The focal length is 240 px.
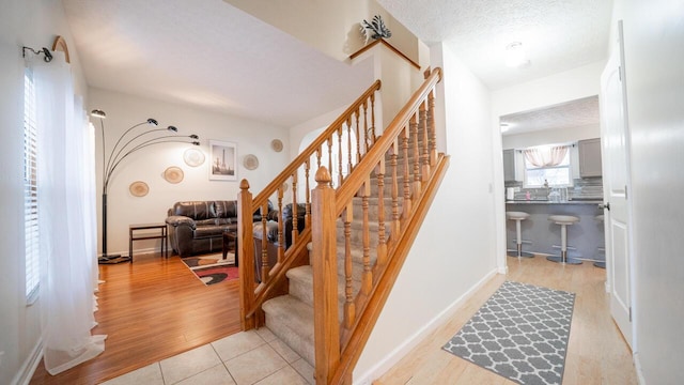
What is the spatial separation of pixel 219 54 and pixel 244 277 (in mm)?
2954

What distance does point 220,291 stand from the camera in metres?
2.69

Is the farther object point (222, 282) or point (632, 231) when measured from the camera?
point (222, 282)

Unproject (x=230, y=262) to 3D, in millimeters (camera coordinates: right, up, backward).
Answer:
(-1788, -1121, -3857)

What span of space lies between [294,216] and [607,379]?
7.49 feet

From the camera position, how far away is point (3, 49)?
1267 millimetres

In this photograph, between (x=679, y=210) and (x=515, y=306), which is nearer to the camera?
(x=679, y=210)

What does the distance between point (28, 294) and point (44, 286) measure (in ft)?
0.61

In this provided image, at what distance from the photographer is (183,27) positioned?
107 inches

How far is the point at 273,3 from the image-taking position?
2.81 metres

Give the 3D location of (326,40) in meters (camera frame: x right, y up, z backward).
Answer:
(-0.22, 2.15, -3.40)

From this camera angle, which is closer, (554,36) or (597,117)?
(554,36)

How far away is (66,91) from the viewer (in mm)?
1671

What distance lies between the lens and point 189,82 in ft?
13.2

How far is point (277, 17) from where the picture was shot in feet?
9.32

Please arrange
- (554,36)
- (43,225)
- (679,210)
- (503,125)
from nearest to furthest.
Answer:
(679,210), (43,225), (554,36), (503,125)

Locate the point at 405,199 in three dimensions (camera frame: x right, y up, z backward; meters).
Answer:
(0.45, -0.05, -1.71)

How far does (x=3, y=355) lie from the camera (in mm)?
1171

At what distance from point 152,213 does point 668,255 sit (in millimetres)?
6308

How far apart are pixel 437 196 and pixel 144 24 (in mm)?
3575

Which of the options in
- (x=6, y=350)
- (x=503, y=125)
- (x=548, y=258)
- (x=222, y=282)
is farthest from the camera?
(x=503, y=125)

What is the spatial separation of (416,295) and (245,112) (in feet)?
17.7

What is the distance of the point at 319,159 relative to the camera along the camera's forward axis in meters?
2.57
